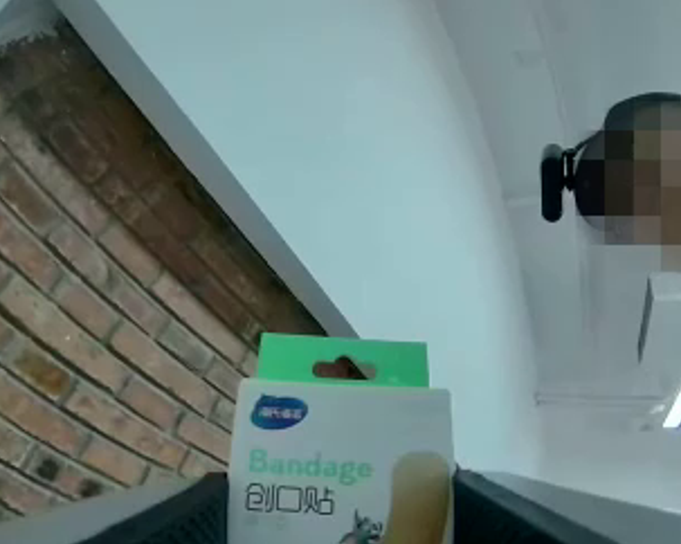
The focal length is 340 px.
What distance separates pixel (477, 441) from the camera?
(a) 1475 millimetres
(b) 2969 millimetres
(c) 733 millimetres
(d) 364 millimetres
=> a
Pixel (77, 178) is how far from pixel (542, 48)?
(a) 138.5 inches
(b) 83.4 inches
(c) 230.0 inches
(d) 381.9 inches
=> b
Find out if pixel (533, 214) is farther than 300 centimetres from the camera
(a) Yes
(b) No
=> b
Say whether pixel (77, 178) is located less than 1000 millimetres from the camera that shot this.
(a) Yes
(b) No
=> a
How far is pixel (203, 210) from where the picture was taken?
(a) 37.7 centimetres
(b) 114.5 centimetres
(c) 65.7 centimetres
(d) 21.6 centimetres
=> c
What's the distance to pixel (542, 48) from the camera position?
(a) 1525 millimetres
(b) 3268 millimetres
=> a
